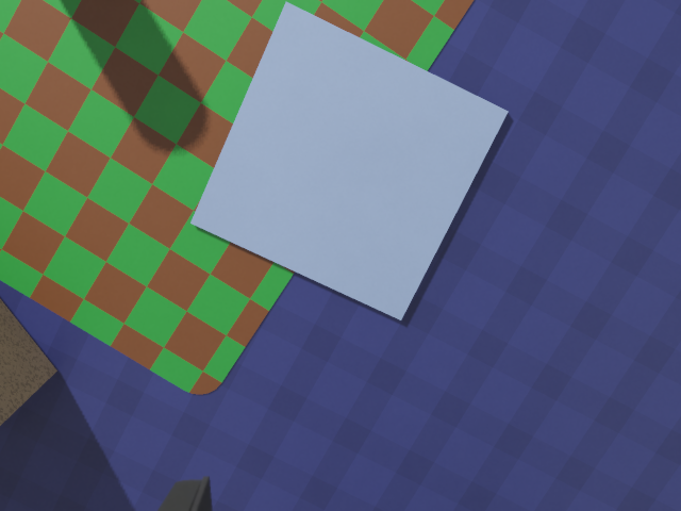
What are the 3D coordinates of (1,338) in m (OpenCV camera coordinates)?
(-0.128, 0.031, 0.307)

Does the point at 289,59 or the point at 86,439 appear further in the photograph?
the point at 86,439

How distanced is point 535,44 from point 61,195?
187mm

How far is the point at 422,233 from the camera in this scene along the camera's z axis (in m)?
0.303

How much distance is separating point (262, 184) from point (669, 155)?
15.3 cm

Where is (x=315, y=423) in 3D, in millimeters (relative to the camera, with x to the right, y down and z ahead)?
(-10, 69, 328)

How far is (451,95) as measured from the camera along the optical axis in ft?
0.953

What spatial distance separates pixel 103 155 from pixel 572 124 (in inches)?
6.94

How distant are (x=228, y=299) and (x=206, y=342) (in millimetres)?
20

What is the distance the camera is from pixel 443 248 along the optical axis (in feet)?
1.012

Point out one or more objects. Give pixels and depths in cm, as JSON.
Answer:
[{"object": "tile", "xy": [346, 162], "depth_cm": 29.8}]

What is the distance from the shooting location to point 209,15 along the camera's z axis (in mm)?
292

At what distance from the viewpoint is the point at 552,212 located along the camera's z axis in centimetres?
30.3

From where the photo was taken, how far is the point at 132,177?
30.7 cm

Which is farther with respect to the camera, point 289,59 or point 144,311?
point 144,311

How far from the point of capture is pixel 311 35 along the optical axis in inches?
11.34

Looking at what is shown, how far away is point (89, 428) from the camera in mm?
334
